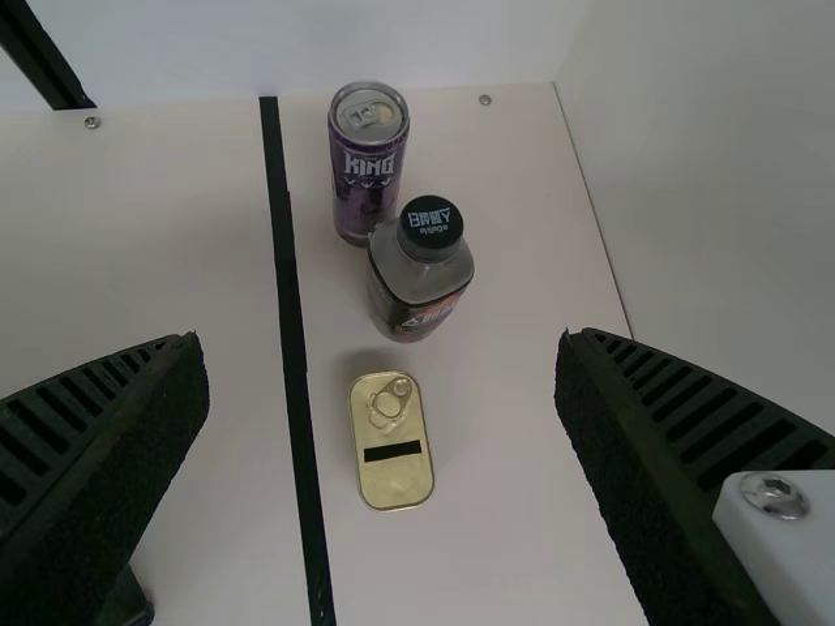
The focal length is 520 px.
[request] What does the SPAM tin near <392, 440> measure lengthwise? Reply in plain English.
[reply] Physically, the SPAM tin near <392, 440> is about 10.1 cm in length.
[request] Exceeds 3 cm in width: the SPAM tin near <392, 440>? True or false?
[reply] True.
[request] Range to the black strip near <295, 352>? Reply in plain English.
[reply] From the lens, the black strip near <295, 352> is about 44.2 cm away.
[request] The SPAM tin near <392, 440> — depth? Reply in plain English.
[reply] The SPAM tin near <392, 440> is at a depth of 38.3 cm.
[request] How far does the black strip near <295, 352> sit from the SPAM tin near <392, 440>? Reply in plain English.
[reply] The distance of the SPAM tin near <392, 440> from the black strip near <295, 352> is about 12.0 cm.
